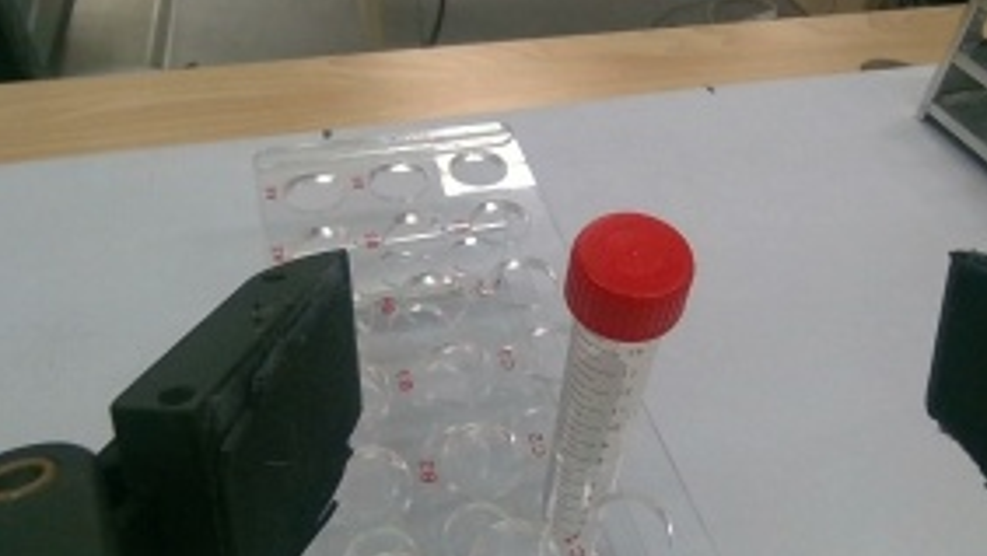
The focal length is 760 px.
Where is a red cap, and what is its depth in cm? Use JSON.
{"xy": [631, 271], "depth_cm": 12.4}
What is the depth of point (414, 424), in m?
0.168
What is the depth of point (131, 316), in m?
0.267
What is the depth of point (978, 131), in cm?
37.5
